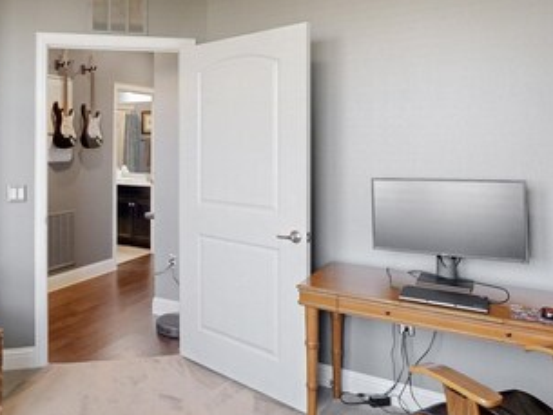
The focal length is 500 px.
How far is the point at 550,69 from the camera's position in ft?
8.16

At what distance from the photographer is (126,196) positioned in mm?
6486

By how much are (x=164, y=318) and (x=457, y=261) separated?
7.39 feet

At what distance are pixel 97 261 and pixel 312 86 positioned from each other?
3.28 metres

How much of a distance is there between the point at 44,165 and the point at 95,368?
1.32 metres

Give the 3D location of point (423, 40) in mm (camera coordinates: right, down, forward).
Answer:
(770, -905, 2699)

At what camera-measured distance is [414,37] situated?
2717 millimetres

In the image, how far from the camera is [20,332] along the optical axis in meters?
3.07

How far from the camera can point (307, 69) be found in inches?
102

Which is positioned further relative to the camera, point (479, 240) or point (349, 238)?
point (349, 238)

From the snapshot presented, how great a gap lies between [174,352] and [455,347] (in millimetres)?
1755

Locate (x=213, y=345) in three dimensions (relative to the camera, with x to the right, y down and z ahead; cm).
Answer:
(-42, 84, 320)

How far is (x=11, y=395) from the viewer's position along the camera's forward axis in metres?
2.76

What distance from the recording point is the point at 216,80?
9.67 feet

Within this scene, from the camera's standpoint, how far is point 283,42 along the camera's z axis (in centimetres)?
263

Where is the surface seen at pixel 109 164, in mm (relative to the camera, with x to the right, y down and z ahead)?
(-1850, -483, 5244)

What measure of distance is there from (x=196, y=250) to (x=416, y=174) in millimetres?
1399

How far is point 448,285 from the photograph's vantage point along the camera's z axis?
101 inches

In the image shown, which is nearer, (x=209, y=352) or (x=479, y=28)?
(x=479, y=28)

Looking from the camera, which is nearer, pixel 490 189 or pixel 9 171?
pixel 490 189

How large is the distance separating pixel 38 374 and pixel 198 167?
1595 millimetres
